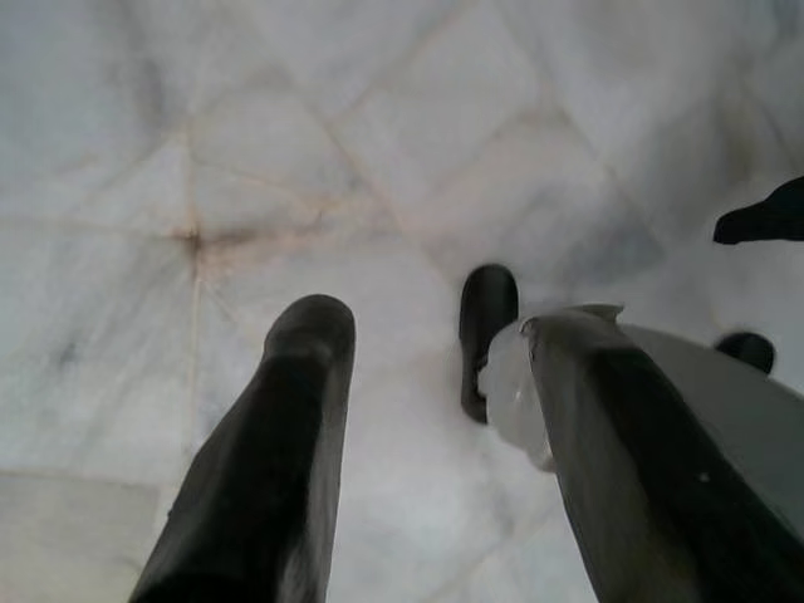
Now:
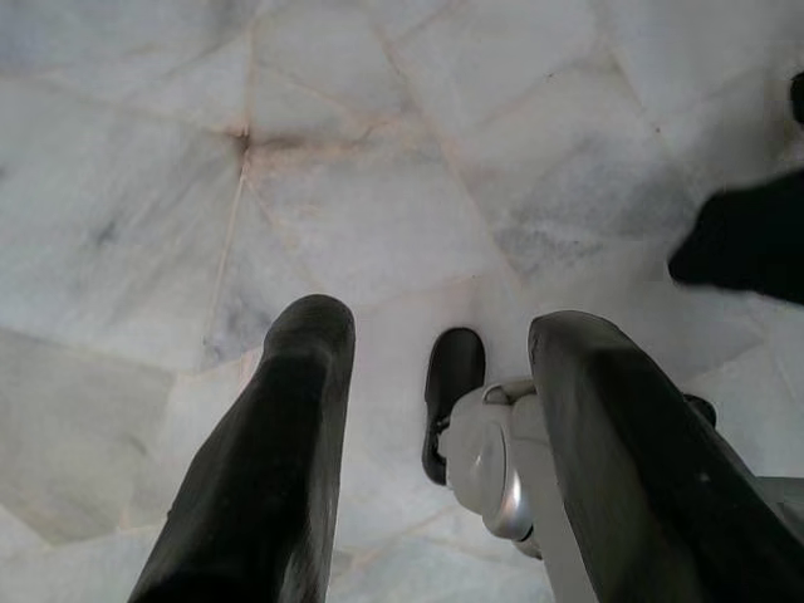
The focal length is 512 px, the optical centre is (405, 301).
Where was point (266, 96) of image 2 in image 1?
[211, 192]
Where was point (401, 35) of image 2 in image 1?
[340, 111]
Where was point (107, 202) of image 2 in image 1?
[63, 323]
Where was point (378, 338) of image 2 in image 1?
[360, 423]
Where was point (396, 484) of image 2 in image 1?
[398, 566]
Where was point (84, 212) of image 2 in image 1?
[41, 337]
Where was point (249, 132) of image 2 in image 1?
[198, 232]
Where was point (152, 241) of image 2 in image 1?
[116, 357]
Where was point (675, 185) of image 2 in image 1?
[637, 226]
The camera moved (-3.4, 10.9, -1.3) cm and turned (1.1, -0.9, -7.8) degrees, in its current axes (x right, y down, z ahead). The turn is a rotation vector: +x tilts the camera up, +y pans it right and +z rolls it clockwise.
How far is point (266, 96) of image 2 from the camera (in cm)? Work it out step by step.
Match in image 1: (211, 192)
Lens distortion: small
Corrected for the turn = (211, 192) rotated by (-1.1, 0.9, 7.8) degrees = (237, 178)
Parallax in y = 178 - 96 = 82 px
Pixels from centre = 178 - 301 = -123 px
Depth = (focal length * move down - pixels from centre * move ahead) / parallax = (512 * 10.9 - (-123) * (-1.3)) / 82 = (5580.8 - 159.9) / 82 = 5420.9 / 82 = 66.1 cm
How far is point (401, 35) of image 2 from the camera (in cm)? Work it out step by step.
Match in image 1: (340, 111)
Lens distortion: small
Corrected for the turn = (340, 111) rotated by (-1.1, 0.9, 7.8) degrees = (374, 116)
Parallax in y = 116 - 35 = 81 px
Pixels from centre = 116 - 301 = -185 px
Depth = (focal length * move down - pixels from centre * move ahead) / parallax = (512 * 10.9 - (-185) * (-1.3)) / 81 = (5580.8 - 240.5) / 81 = 5340.3 / 81 = 65.9 cm
